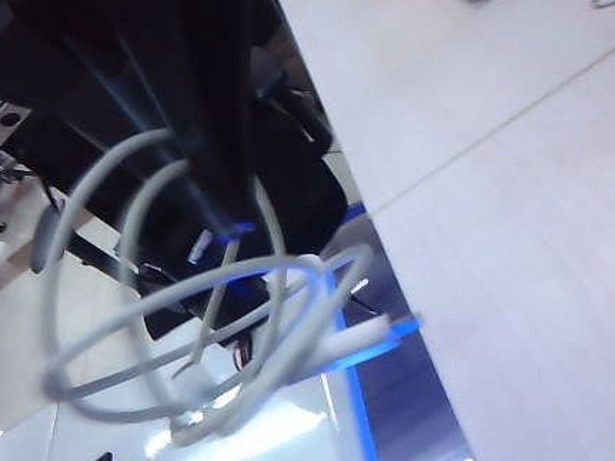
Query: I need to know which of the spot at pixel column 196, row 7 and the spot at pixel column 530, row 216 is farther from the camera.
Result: The spot at pixel column 530, row 216
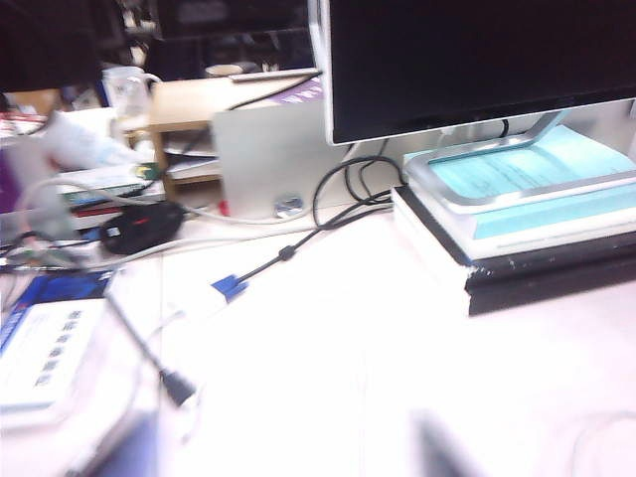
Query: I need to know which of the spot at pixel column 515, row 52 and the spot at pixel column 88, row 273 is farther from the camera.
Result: The spot at pixel column 88, row 273
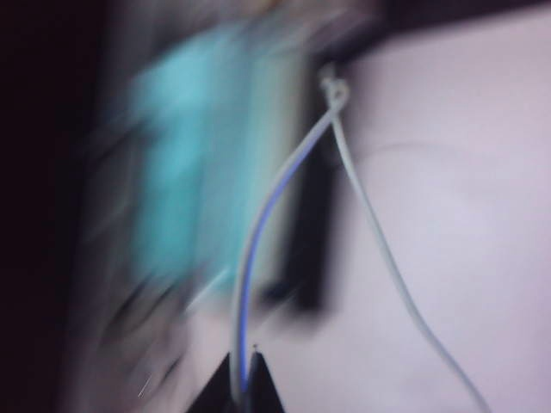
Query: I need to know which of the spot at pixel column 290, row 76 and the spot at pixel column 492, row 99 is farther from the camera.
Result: The spot at pixel column 290, row 76
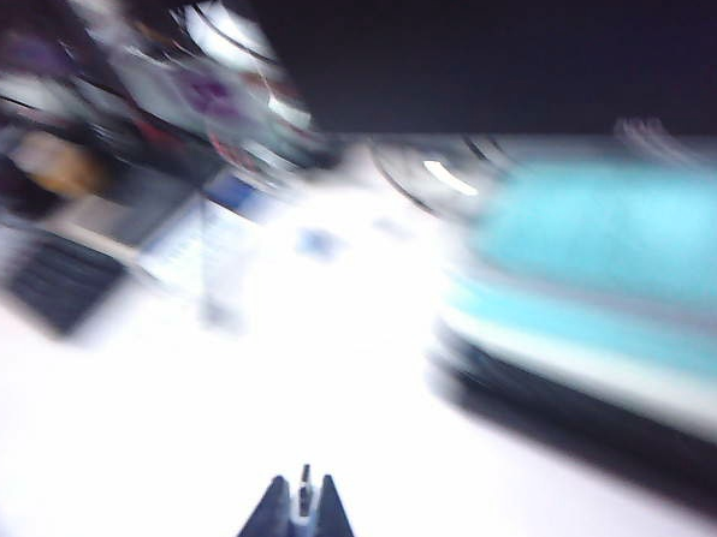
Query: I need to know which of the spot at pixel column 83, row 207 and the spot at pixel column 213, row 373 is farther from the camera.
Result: The spot at pixel column 83, row 207
